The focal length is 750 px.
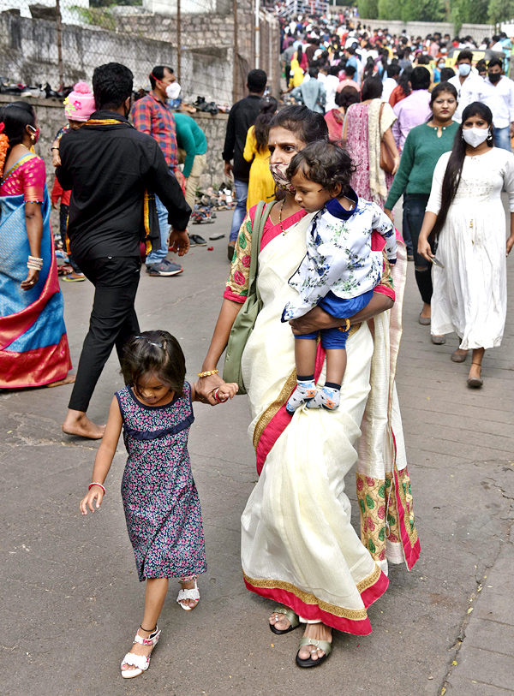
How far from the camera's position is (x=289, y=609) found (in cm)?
271

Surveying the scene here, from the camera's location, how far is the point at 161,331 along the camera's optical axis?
2.55 m

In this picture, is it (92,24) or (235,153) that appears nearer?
(235,153)

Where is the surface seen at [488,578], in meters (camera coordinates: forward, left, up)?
(2.97, -0.91, -0.91)

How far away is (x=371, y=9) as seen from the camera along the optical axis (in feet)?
238

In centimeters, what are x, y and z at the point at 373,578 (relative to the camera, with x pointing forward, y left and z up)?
(258, -40, -79)

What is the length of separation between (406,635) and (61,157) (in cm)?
315

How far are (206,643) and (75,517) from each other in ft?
3.63

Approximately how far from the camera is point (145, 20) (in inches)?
695

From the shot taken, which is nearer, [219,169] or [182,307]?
[182,307]

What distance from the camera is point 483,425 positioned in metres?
4.50

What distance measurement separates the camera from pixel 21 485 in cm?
378

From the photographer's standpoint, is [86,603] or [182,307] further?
[182,307]

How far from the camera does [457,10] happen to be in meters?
58.1

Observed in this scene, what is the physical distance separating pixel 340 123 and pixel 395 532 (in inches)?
288

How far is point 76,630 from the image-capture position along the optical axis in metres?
2.70

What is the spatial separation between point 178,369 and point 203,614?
0.99 metres

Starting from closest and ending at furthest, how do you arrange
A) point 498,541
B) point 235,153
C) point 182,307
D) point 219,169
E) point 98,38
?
point 498,541, point 182,307, point 235,153, point 98,38, point 219,169

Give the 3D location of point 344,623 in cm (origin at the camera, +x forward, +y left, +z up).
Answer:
(246, -29, -90)

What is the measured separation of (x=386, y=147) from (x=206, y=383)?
5243 millimetres

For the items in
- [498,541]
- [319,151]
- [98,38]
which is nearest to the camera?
[319,151]

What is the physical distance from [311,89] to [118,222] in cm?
1172

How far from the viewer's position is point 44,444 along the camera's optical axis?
430 centimetres
